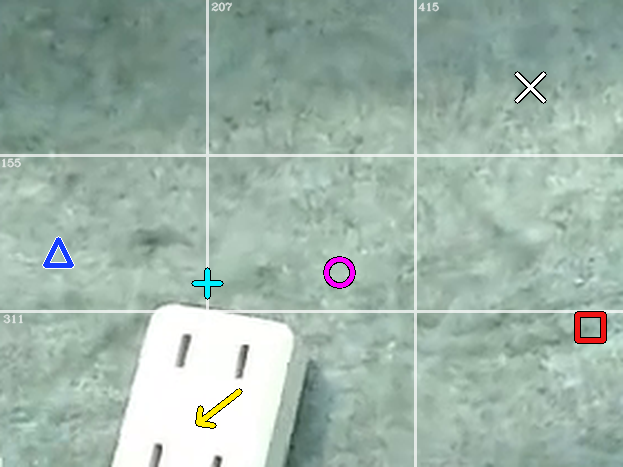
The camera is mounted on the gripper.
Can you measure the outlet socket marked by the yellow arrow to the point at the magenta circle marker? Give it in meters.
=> 0.049 meters.
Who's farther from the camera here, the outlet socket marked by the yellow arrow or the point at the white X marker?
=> The point at the white X marker.
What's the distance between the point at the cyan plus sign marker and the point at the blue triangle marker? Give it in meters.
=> 0.034 meters.
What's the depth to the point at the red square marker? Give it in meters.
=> 0.213 meters.
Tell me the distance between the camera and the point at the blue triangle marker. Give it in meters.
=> 0.223 meters.
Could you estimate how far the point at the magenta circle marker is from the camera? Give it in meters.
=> 0.219 meters.
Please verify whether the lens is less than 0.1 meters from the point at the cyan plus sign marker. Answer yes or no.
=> No.
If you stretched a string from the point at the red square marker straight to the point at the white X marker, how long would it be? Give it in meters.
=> 0.057 meters.
